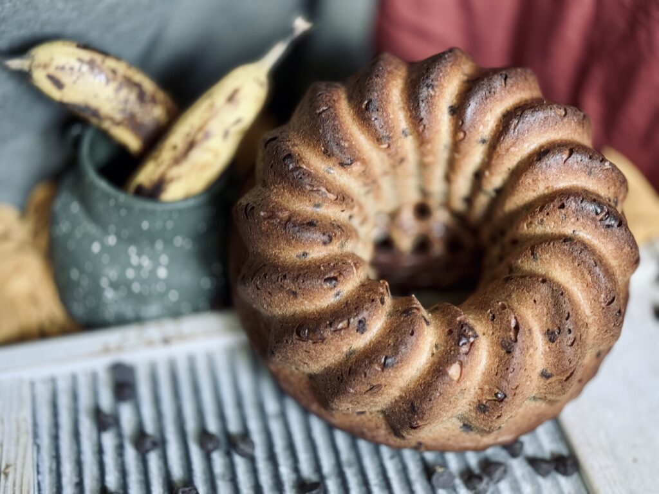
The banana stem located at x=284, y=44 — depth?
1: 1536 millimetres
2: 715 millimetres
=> 2
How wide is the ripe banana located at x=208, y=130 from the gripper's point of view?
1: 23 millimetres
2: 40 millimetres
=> 2
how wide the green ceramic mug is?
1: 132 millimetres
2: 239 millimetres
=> 1
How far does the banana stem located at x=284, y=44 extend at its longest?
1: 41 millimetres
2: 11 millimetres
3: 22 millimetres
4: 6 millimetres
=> 1
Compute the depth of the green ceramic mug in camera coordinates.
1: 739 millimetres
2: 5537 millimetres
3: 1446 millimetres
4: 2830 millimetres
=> 1
